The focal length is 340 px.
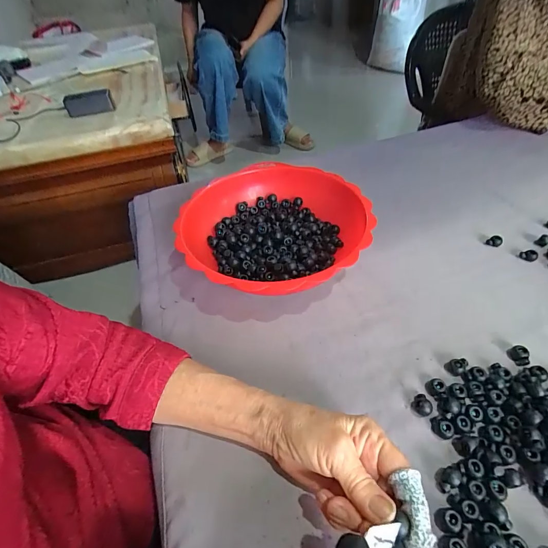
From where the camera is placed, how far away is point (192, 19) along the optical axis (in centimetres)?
169.6

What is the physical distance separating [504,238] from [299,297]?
30.7cm

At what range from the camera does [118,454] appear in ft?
1.267

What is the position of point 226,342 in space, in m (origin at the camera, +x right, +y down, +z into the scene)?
(-0.053, 0.078, 0.383)

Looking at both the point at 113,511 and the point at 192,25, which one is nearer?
the point at 113,511

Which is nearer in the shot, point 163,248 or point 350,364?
point 350,364

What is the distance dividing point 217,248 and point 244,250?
3.8 cm

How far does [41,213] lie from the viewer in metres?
1.111

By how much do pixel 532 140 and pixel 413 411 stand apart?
67.5cm

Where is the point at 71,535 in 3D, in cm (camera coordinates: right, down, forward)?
(-17.1, 22.1, 29.2)

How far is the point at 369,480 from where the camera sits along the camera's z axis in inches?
9.24

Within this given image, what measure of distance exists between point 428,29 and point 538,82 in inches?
17.36

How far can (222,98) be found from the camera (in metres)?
1.463

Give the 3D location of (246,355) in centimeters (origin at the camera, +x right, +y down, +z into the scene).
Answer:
(-2.9, 8.9, 37.1)

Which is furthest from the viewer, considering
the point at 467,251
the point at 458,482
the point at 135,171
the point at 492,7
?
the point at 135,171

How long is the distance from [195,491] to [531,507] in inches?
10.42

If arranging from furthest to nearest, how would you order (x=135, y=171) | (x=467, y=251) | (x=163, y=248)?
(x=135, y=171)
(x=163, y=248)
(x=467, y=251)

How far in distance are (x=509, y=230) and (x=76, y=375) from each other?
1.859ft

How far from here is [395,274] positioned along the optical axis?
0.443 metres

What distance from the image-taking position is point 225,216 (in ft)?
1.610

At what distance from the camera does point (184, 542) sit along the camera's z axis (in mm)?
264

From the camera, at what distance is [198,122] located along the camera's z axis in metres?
2.154

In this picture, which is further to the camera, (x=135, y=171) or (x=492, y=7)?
(x=135, y=171)
